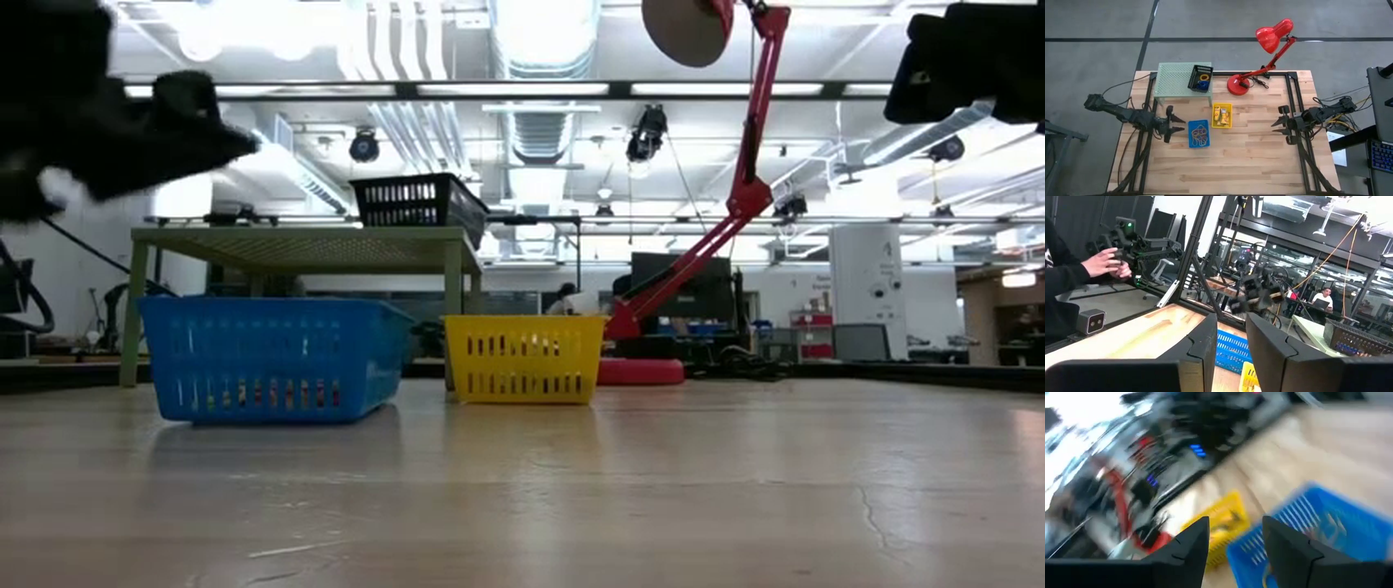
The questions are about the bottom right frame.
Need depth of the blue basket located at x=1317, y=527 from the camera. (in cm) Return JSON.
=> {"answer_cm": 24.9}
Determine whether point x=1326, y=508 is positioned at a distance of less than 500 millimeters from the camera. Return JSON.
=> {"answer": true}
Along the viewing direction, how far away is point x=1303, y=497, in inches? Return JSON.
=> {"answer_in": 9.6}
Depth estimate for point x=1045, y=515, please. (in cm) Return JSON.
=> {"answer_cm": 111.6}
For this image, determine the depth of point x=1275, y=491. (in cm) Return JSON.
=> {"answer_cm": 37.3}
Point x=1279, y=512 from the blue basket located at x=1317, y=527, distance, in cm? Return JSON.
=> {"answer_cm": 5.8}
